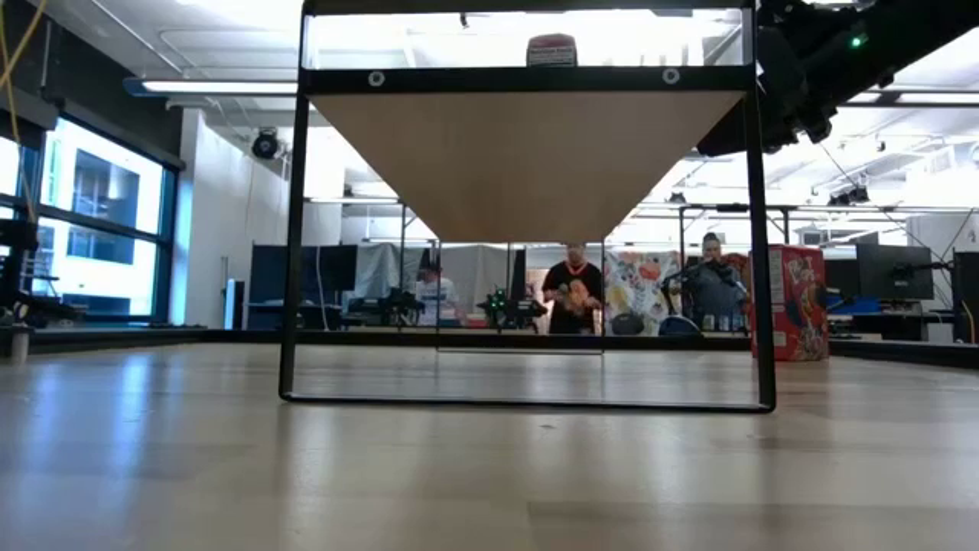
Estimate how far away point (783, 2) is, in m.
0.401
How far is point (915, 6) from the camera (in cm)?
36.1
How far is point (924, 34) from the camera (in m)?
0.365
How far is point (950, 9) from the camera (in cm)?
35.3
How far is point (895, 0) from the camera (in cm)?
36.9
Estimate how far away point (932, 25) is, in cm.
36.0
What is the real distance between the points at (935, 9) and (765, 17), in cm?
11.2
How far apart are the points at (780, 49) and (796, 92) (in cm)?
3.3
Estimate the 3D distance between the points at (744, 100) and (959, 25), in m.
0.142
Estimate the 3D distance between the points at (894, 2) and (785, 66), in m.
0.104
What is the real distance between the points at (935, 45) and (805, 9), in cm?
9.4
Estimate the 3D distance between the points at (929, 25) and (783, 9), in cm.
9.6
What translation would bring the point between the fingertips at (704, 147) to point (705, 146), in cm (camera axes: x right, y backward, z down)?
-0.6, 1.7, 0.3
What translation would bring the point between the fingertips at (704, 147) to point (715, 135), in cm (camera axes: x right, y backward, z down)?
-0.1, 2.5, -0.5
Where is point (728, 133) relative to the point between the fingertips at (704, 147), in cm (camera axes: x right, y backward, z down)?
0.7, 3.5, -0.3
